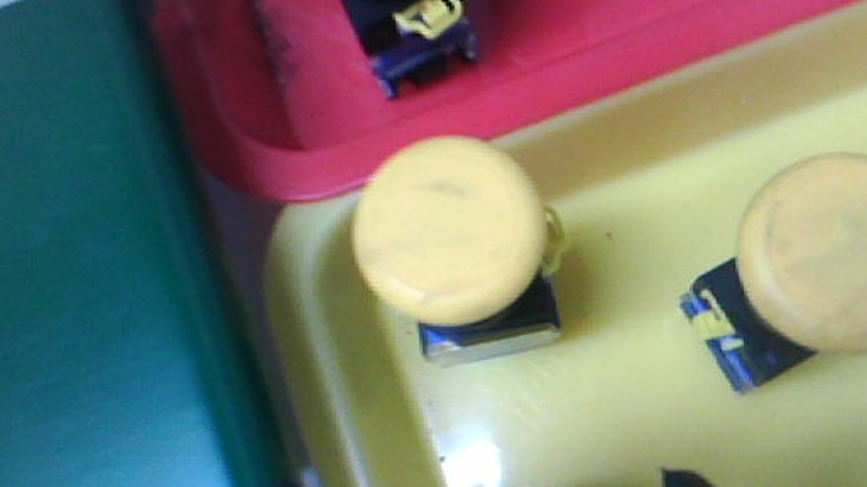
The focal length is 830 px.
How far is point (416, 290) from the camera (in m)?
0.16
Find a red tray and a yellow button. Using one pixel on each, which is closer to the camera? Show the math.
Red tray: pixel (289, 119), depth ≈ 25.1 cm
Yellow button: pixel (845, 242), depth ≈ 15.4 cm
Comparison: 15.4 < 25.1
Closer to the camera: yellow button
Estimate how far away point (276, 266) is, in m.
0.21
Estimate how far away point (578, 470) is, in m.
0.23
